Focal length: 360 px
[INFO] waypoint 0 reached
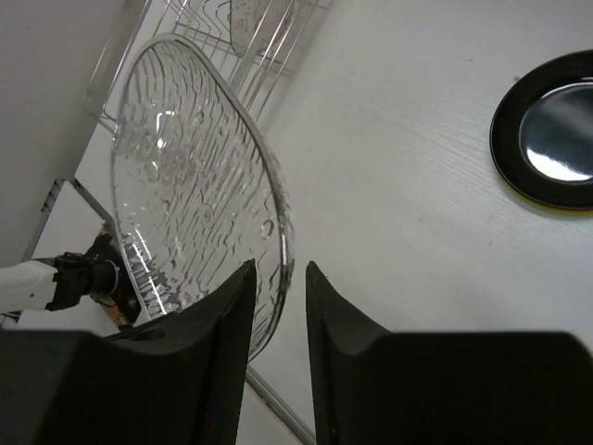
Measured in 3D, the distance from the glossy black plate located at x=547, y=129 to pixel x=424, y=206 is 13.9 centimetres.
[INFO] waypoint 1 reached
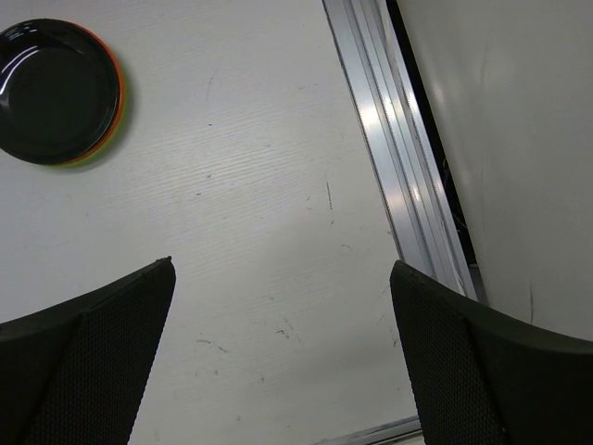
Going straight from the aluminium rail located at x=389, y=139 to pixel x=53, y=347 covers 38.1 centimetres.
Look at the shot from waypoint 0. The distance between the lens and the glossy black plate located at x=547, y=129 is 35.1 centimetres.
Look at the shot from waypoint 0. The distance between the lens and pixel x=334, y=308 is 9.4 centimetres.
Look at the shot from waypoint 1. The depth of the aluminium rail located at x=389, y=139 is 40.2 centimetres.
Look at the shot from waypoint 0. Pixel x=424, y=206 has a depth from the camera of 42.3 centimetres.
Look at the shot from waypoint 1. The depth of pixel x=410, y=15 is 40.2 centimetres.
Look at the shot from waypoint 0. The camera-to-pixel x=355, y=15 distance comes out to 49.8 centimetres.
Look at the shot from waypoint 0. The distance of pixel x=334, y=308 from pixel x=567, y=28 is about 44.7 centimetres.
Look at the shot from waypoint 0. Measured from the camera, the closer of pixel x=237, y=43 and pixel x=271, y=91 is pixel x=237, y=43.
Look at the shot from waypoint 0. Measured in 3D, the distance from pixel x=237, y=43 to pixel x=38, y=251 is 70.7 centimetres.
